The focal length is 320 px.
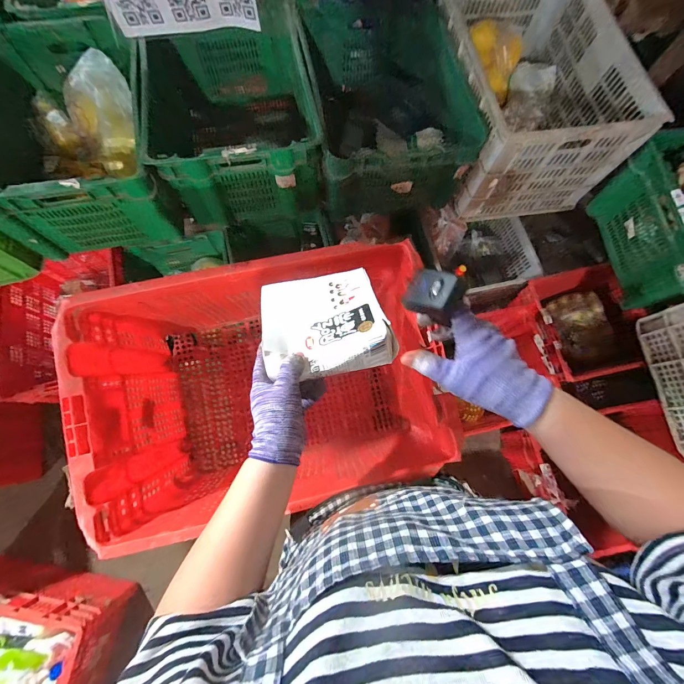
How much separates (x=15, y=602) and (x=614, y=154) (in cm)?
206.1

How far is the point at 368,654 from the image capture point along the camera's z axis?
177mm

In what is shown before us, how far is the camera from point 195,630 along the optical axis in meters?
0.268

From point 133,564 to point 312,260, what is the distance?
126.1 cm

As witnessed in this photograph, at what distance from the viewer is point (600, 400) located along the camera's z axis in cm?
138.8

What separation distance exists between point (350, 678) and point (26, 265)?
45.66 inches

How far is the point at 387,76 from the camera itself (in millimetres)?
1022

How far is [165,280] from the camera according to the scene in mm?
514

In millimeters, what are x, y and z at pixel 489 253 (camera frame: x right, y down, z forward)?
(649, -391, 1409)

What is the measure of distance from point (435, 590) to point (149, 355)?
69.0 centimetres

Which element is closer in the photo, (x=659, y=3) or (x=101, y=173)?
(x=101, y=173)

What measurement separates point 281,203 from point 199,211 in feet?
1.656

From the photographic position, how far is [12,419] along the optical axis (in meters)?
1.181

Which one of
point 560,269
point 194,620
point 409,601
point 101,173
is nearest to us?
point 409,601

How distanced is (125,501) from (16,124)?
3.585 feet

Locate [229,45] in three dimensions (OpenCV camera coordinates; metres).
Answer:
(-0.325, -0.857, 0.924)

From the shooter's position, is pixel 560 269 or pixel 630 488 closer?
pixel 630 488

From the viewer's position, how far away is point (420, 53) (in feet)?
3.207

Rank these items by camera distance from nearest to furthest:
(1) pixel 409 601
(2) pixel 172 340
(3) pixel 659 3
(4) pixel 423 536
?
(1) pixel 409 601
(4) pixel 423 536
(2) pixel 172 340
(3) pixel 659 3

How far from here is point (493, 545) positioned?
22.2 centimetres

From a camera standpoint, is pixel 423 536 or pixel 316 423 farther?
pixel 316 423

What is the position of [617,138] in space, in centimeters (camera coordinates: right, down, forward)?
(63.8, -47.2, 74.0)

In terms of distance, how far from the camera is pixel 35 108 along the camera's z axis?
922 mm
